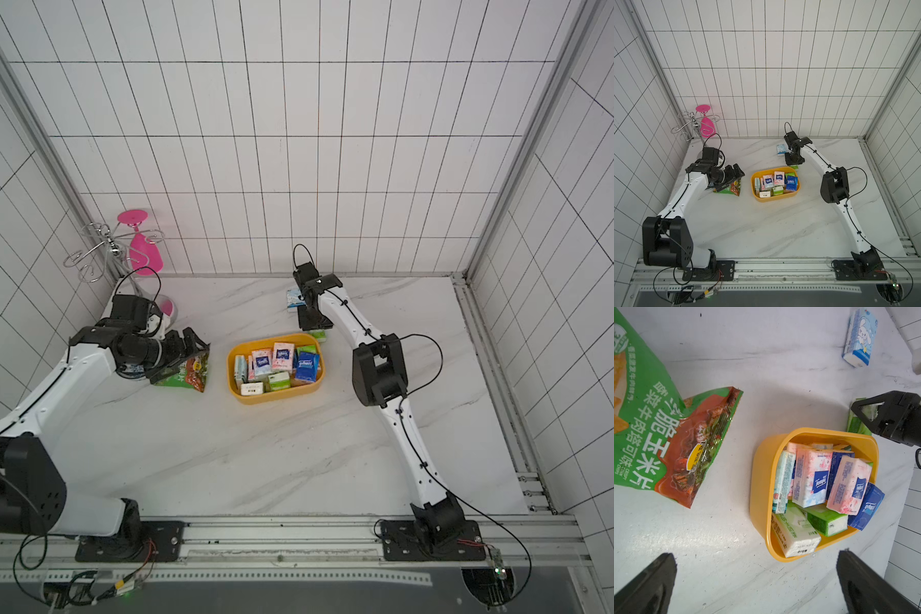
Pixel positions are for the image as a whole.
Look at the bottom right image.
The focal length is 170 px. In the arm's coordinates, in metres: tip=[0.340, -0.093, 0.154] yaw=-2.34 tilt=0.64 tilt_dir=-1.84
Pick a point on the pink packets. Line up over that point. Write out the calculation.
Pink packets: at (812, 477)
Where the gripper would land: (694, 494)
Gap right in the image ≈ 0.144 m
Gap up in the image ≈ 0.005 m
Image right, in the arm's axes = (cos(yaw), sin(yaw)) = (cos(-2.34), sin(-2.34)) = (-0.696, -0.718)
Image up, in the arm's axes = (-sin(yaw), cos(yaw)) = (0.718, -0.696)
Move = gap right · image right + gap up · image up = 0.144 · (-0.696, -0.718) + 0.005 · (0.718, -0.696) = (-0.097, -0.107) m
New position = tip + move = (0.340, -0.093) + (-0.097, -0.107) = (0.243, -0.200) m
Length of the move = √((-0.097)² + (-0.107)²) = 0.144 m
Lined up already (within 0.02 m)? 0.144 ≥ 0.02, so no
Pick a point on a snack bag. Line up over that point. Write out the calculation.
Snack bag: at (624, 413)
Where the gripper would land: (694, 494)
Gap right in the image ≈ -0.053 m
Gap up in the image ≈ 0.077 m
Image right, in the arm's axes = (cos(yaw), sin(yaw)) = (cos(-2.34), sin(-2.34)) = (-0.696, -0.718)
Image up, in the arm's axes = (-sin(yaw), cos(yaw)) = (0.718, -0.696)
Move = gap right · image right + gap up · image up = -0.053 · (-0.696, -0.718) + 0.077 · (0.718, -0.696) = (0.092, -0.016) m
New position = tip + move = (0.340, -0.093) + (0.092, -0.016) = (0.432, -0.109) m
Length of the move = √(0.092² + (-0.016)²) = 0.093 m
Lined up already (within 0.02 m)? 0.093 ≥ 0.02, so no
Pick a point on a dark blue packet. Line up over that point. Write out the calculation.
Dark blue packet: at (867, 507)
Where the gripper would land: (694, 494)
Gap right in the image ≈ 0.251 m
Gap up in the image ≈ -0.051 m
Image right, in the arm's axes = (cos(yaw), sin(yaw)) = (cos(-2.34), sin(-2.34)) = (-0.696, -0.718)
Image up, in the arm's axes = (-sin(yaw), cos(yaw)) = (0.718, -0.696)
Move = gap right · image right + gap up · image up = 0.251 · (-0.696, -0.718) + (-0.051) · (0.718, -0.696) = (-0.211, -0.145) m
New position = tip + move = (0.340, -0.093) + (-0.211, -0.145) = (0.129, -0.238) m
Length of the move = √((-0.211)² + (-0.145)²) = 0.256 m
Lined up already (within 0.02 m)? 0.256 ≥ 0.02, so no
